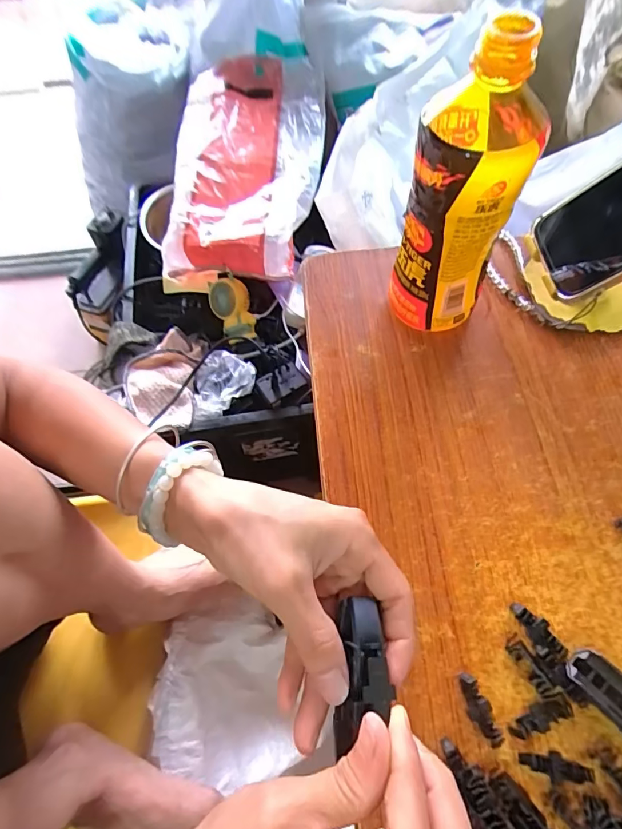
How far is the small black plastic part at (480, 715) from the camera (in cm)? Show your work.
Opposite edges: (465, 673), (493, 747)
Physical span: about 4.3 cm
Apparent span = sqrt((493 - 465)^2 + (747 - 673)^2) = 79 px
Focal length: about 450 px
Depth = focal length * physical span / apparent span = 450 * 4.3 / 79 = 24.5 cm
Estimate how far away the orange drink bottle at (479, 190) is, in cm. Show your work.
Opposite edges: (535, 14), (397, 318)
Physical span: about 22.3 cm
Apparent span = sqrt((535 - 397)^2 + (318 - 14)^2) = 334 px
Depth = focal length * physical span / apparent span = 450 * 22.3 / 334 = 30.0 cm
